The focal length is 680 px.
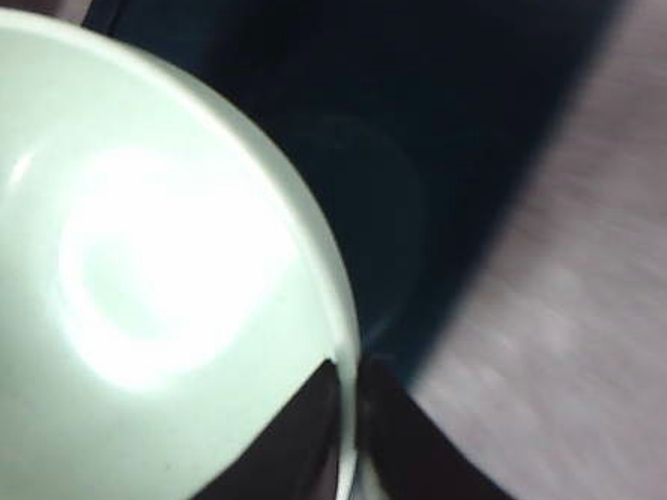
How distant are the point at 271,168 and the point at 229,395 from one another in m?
0.078

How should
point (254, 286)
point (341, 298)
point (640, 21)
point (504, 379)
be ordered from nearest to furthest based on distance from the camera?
point (341, 298) < point (254, 286) < point (640, 21) < point (504, 379)

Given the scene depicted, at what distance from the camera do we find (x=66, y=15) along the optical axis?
242 mm

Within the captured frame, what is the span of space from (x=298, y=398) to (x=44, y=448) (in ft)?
0.322

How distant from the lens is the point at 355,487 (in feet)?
0.800

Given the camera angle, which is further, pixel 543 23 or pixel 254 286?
pixel 543 23

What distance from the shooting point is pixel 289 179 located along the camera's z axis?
0.120 m

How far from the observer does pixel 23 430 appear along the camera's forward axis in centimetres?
17.5

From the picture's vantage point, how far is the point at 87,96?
14.9 centimetres

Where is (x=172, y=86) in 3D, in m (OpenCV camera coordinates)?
(-0.026, -0.026, 0.109)

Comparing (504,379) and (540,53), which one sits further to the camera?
(504,379)

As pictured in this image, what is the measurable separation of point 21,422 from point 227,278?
6.4cm

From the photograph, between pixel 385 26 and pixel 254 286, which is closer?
pixel 254 286

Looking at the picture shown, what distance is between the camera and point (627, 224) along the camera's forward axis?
0.219 metres

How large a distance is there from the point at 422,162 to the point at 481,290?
0.157ft

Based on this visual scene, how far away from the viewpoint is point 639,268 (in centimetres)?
22.0

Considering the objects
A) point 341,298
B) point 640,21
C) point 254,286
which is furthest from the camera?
point 640,21

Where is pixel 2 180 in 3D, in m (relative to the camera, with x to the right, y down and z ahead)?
(-0.080, -0.017, 0.166)

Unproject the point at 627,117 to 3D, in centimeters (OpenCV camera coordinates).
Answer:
(9.4, -4.2, 21.4)

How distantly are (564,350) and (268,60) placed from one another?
139 millimetres

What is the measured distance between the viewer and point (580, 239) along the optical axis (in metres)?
0.222

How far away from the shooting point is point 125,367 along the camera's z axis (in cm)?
18.1
